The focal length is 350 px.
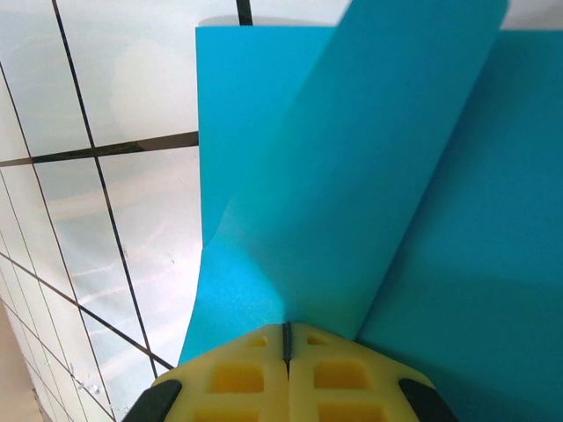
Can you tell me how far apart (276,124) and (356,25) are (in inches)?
0.98

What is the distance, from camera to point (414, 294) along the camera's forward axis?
0.217ft

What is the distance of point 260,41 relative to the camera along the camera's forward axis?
7.2cm

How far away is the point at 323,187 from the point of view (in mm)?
71

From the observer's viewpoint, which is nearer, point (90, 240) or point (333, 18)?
point (333, 18)

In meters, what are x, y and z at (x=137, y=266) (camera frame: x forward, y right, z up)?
(0.150, -0.062, -0.023)

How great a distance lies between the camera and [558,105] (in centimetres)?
4.5

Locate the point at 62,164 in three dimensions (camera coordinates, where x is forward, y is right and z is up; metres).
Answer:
(0.177, -0.113, 0.026)

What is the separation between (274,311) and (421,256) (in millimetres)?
45

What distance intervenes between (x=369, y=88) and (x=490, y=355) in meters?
0.05

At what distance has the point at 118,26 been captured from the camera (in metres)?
0.11

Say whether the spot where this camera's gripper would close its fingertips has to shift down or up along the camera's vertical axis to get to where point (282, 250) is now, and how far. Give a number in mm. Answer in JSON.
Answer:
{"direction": "up", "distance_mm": 26}

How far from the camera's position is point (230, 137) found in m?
0.09

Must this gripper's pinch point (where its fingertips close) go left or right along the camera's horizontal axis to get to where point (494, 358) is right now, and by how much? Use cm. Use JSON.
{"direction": "right", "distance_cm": 3.5}

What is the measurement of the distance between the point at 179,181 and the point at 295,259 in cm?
4.9

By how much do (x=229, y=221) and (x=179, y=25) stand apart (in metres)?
0.05

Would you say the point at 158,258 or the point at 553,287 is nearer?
the point at 553,287

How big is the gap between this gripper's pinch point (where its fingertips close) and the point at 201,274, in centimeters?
3.7

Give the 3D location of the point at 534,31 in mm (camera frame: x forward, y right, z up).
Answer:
(45, 33, 24)

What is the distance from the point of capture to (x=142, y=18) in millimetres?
98

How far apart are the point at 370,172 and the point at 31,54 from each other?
180mm

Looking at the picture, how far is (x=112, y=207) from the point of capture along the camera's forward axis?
0.495 feet

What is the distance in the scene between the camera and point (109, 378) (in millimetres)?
238

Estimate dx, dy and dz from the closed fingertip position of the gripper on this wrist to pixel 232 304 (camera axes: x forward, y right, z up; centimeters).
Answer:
(1.2, -1.7, 0.7)

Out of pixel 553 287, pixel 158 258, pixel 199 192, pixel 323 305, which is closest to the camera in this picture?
pixel 553 287

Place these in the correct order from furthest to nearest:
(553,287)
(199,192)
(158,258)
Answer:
1. (158,258)
2. (199,192)
3. (553,287)

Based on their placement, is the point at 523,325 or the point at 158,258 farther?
the point at 158,258
